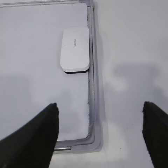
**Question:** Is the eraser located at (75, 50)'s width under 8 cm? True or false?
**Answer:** True.

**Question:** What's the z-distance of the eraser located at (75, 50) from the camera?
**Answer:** Its depth is about 0.377 m.

